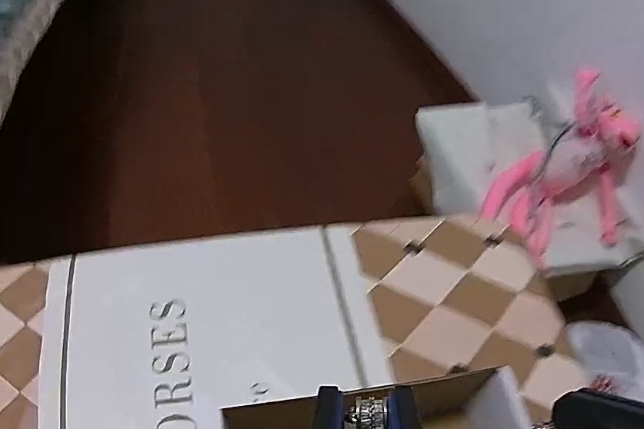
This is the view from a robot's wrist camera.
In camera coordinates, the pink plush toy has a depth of 29.7 inches.
